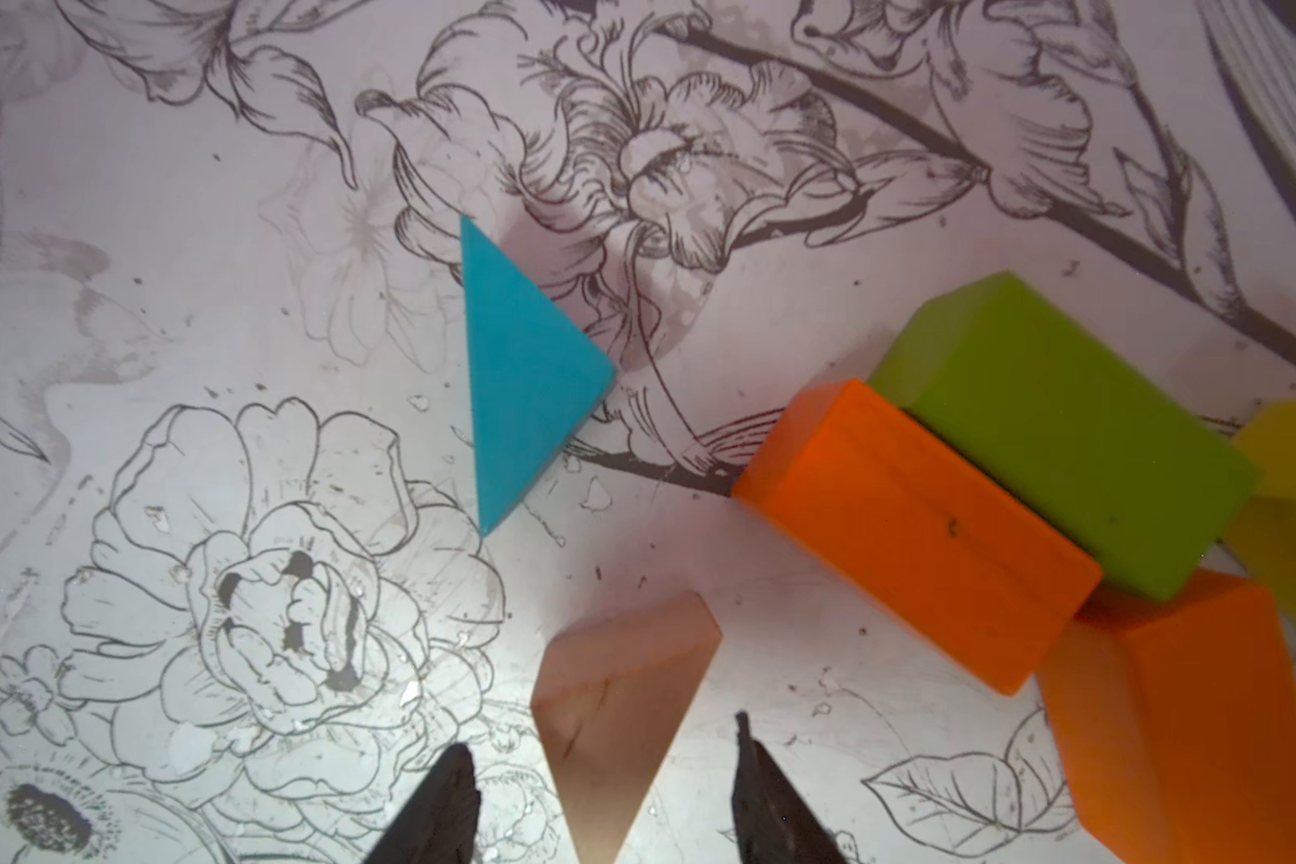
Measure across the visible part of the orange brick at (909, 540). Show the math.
Actual span ≈ 3.0 cm
Edge pixels: (869, 595), (967, 462)
Span in pixels = √((967 - 869)² + (595 - 462)²) = 165 px
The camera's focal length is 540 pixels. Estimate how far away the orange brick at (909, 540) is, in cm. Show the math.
Distance = focal length × actual span / span in pixels = 540 × 3.0 / 165 = 9.8 cm
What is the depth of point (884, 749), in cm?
13.6
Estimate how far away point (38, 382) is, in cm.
13.3
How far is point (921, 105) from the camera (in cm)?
12.6
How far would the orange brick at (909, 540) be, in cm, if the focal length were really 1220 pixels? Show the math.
Distance = focal length × actual span / span in pixels = 1220 × 3.0 / 165 = 22.2 cm
